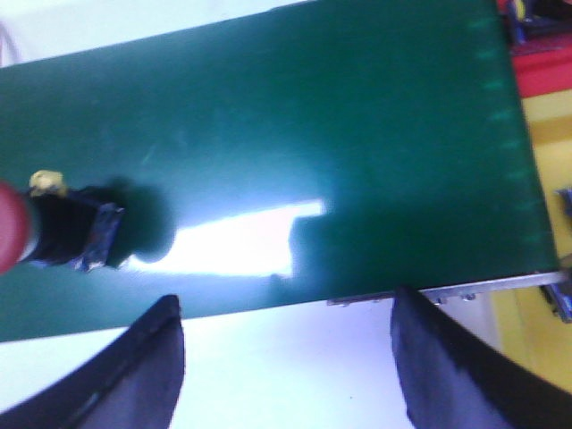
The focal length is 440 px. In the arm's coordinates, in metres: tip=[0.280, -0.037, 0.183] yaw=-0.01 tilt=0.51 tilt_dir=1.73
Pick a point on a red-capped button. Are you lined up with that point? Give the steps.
Red-capped button: pixel (14, 218)
Where the gripper would land: (312, 298)
Offset right in the image ≈ -0.102 m
Offset up in the image ≈ 0.034 m
Image right, in the arm's axes = (cos(yaw), sin(yaw)) = (cos(-0.01), sin(-0.01)) = (1.000, -0.010)
Image up, in the arm's axes = (-sin(yaw), cos(yaw)) = (0.010, 1.000)
Move = offset right * image right + offset up * image up = -0.102 * (1.000, -0.010) + 0.034 * (0.010, 1.000) = (-0.102, 0.035) m
New position = tip + move = (0.280, -0.037) + (-0.102, 0.035) = (0.178, -0.002) m
Distance to move = sqrt((-0.102)^2 + 0.035^2) = 0.108 m
Lined up (within 0.02 m)? 0.108 >= 0.02, so no
